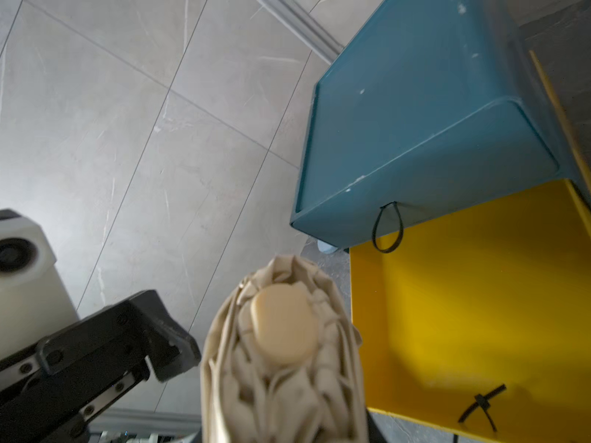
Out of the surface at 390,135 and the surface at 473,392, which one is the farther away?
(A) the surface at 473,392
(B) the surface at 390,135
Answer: A
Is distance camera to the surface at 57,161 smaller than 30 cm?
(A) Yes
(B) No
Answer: B
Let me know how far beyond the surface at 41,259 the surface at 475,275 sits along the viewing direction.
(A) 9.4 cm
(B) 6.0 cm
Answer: A
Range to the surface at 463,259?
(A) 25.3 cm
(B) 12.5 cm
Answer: A
